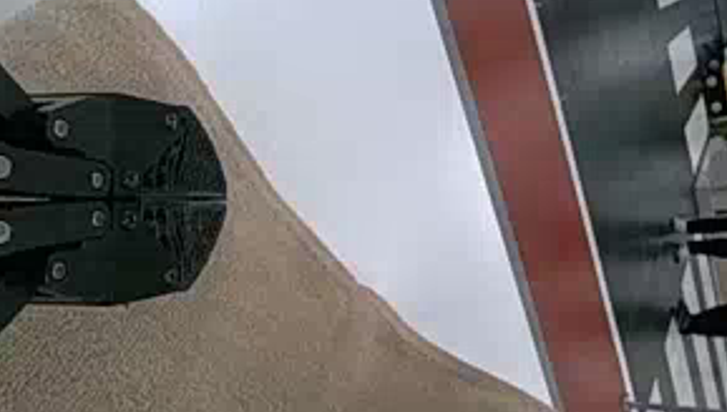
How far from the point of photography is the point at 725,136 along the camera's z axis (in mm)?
7119

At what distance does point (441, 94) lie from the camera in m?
0.424

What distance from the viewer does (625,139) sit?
151.61 inches

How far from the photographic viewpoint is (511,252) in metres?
2.248

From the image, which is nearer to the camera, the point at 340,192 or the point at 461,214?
the point at 340,192

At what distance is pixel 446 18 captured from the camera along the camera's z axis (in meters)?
2.062

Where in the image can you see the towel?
[187, 390]

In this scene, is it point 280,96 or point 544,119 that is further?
point 544,119

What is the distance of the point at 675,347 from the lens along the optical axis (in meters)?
4.185

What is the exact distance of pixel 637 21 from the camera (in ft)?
15.300

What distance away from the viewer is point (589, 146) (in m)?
3.193

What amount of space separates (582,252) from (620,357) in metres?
0.798

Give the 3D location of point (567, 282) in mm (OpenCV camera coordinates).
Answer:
(1029, 387, 2673)

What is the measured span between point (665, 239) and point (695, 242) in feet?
1.163

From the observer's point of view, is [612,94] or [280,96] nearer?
[280,96]

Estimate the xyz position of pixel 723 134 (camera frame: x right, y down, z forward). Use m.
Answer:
(4.995, -0.995, 7.122)

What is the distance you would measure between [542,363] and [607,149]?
70.05 inches

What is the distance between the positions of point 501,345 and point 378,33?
0.878 ft
